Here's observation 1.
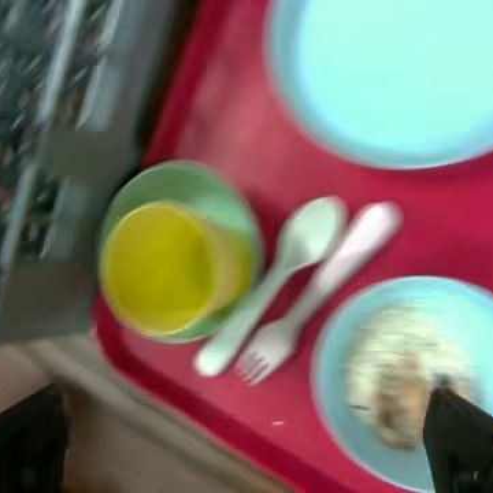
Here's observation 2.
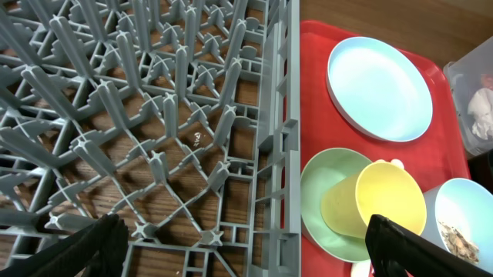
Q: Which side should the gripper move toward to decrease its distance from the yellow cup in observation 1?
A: Left
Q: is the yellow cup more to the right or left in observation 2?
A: Right
